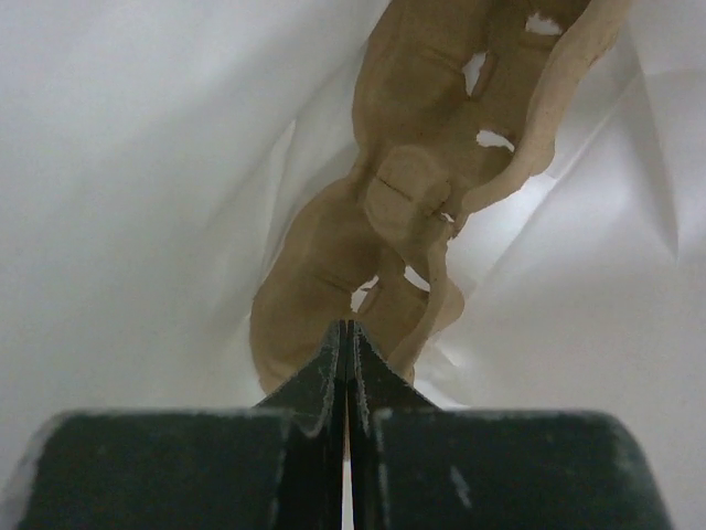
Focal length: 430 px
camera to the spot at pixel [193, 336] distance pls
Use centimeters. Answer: About 28.7 cm
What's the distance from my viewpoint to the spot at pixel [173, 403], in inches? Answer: About 12.6 in
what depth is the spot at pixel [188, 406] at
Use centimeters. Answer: About 32.4 cm
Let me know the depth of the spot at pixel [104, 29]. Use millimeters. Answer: About 193 mm
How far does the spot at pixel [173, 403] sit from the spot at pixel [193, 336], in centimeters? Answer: About 7.1 cm
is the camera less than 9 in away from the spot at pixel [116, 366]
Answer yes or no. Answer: No
